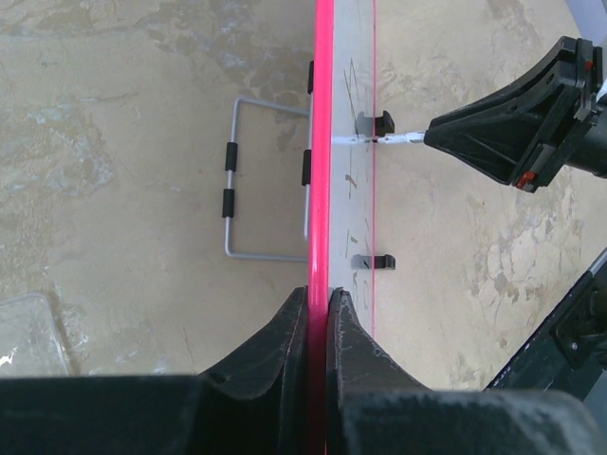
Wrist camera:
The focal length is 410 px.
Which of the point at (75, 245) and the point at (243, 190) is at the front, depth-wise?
point at (75, 245)

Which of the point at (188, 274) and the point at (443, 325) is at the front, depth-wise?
point at (188, 274)

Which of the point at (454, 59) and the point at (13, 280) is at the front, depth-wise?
point at (13, 280)

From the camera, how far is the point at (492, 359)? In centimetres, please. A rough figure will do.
48

